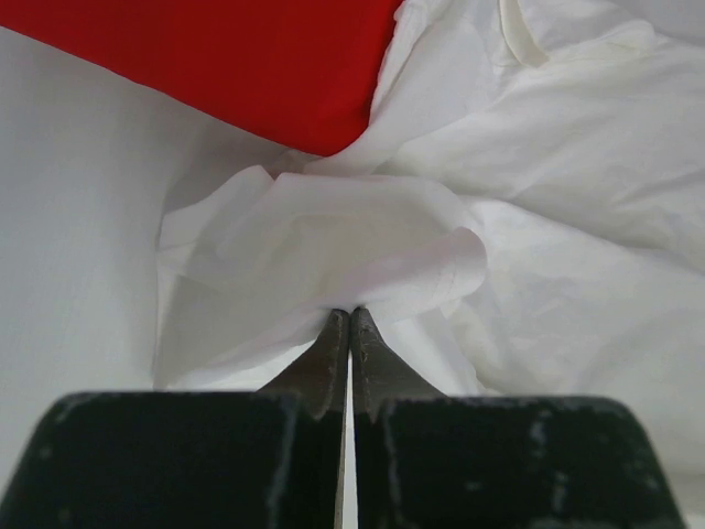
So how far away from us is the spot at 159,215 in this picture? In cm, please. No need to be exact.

That's 28 cm.

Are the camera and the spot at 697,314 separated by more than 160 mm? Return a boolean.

True

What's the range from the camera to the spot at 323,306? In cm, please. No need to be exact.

14 cm from the camera.

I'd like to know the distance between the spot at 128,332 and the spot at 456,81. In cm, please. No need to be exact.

Around 27 cm.

